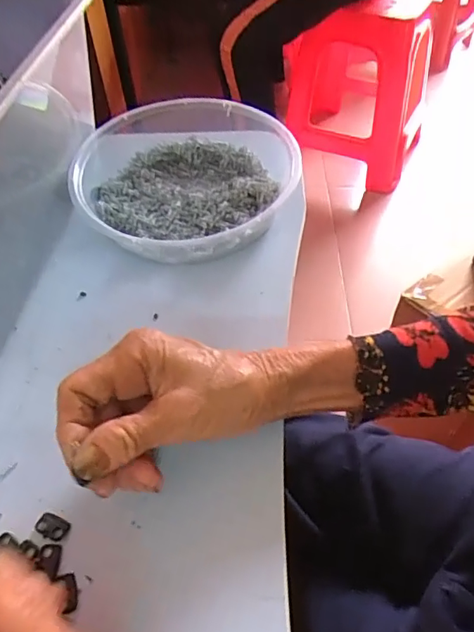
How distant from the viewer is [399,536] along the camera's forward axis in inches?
15.66

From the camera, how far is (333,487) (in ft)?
1.373

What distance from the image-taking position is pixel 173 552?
0.267 m

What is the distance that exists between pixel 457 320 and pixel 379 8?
50.35 inches

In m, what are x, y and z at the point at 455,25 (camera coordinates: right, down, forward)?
(0.907, -1.210, 2.061)

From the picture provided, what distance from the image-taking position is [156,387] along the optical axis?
261mm

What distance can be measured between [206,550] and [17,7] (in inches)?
16.97

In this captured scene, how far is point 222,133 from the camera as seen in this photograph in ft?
1.546

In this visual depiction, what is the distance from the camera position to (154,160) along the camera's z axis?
0.462 m

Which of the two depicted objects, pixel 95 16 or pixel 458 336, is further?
pixel 95 16

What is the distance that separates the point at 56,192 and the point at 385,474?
0.356m

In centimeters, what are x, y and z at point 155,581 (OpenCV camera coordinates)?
(-4.2, 13.8, 25.8)

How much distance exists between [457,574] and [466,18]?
7.996 ft

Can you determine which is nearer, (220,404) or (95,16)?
(220,404)

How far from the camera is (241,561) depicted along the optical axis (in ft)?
0.862

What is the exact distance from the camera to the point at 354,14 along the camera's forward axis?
1282mm

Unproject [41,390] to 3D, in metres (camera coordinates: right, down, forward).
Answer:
(-0.130, 0.050, 0.330)

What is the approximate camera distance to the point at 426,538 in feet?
1.288

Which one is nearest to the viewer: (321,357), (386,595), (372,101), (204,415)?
(204,415)

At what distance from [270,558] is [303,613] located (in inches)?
6.30

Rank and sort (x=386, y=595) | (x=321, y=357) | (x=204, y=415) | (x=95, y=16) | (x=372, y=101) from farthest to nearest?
(x=372, y=101) > (x=95, y=16) > (x=386, y=595) > (x=321, y=357) > (x=204, y=415)

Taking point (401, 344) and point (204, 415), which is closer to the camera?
point (204, 415)

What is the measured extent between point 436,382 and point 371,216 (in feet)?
4.574
